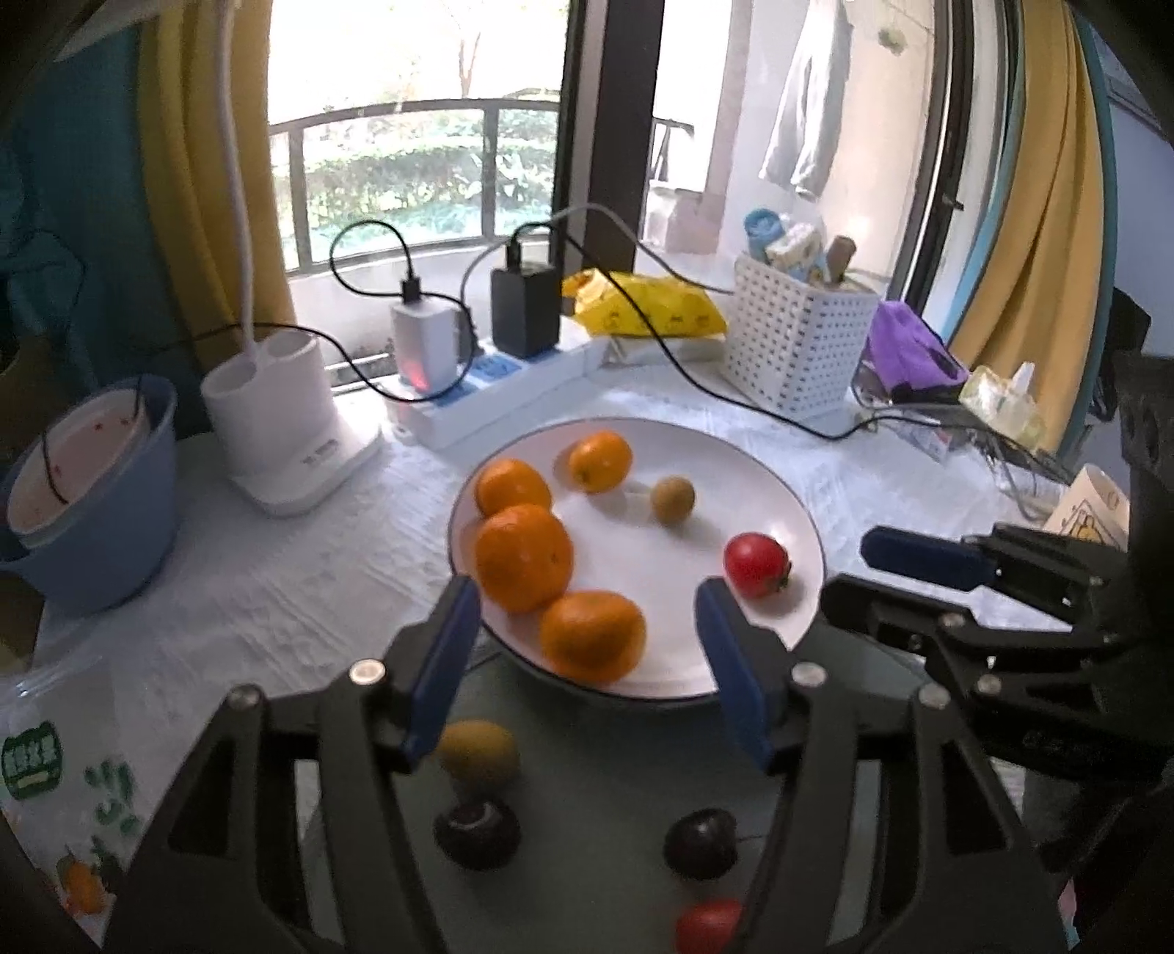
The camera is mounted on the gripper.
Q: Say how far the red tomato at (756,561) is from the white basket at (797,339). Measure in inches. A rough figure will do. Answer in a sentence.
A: In the real scene, the red tomato at (756,561) and the white basket at (797,339) are separated by 7 inches, point to point.
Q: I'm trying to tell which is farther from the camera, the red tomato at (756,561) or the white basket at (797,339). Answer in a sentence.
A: Between the red tomato at (756,561) and the white basket at (797,339), the more distant from the lens is the white basket.
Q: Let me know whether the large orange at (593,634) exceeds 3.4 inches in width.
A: No
